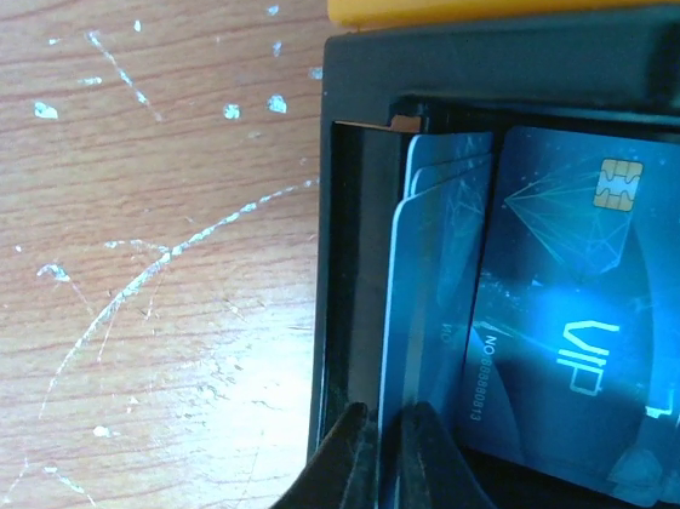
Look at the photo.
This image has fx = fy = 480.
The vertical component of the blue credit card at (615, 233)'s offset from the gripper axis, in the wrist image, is 3.0cm up.
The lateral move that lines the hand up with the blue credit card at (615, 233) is 4.9cm right.
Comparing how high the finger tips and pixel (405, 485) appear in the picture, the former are higher.
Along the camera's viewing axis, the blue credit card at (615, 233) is 10.6cm out.
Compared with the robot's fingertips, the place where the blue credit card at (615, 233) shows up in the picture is higher.
